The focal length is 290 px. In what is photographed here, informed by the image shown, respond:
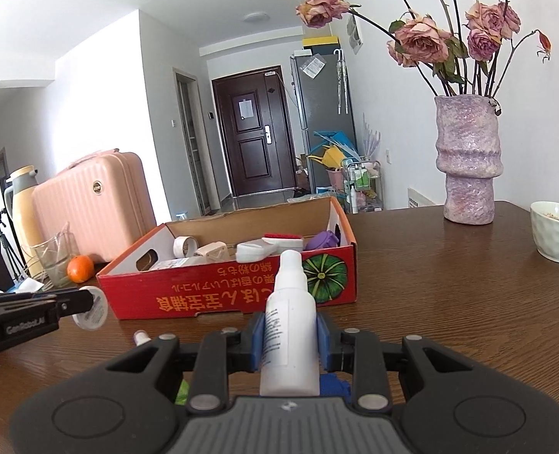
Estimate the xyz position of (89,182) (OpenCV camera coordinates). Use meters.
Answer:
(-0.400, -0.103, 0.502)

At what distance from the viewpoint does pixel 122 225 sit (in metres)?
0.54

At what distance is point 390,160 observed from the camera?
1.74m

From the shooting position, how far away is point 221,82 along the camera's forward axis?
4.40 metres

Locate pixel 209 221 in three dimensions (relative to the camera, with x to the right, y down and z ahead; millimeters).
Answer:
(-132, -11, 528)

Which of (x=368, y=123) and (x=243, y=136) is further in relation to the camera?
(x=243, y=136)

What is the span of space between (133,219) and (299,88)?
2.71 metres

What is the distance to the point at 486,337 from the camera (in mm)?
203

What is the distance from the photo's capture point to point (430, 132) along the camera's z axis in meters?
1.04

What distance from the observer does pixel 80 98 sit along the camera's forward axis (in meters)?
2.46

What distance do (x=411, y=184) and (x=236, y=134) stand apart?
3.83m

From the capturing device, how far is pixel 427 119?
1045mm

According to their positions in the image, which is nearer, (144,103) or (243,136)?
(144,103)

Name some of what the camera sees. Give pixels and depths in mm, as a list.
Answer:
- white spray bottle [288, 319]: 125 mm

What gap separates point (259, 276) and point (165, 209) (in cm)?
280.8

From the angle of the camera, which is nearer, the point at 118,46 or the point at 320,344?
the point at 320,344

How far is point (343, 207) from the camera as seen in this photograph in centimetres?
238.3

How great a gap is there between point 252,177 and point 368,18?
3664 mm
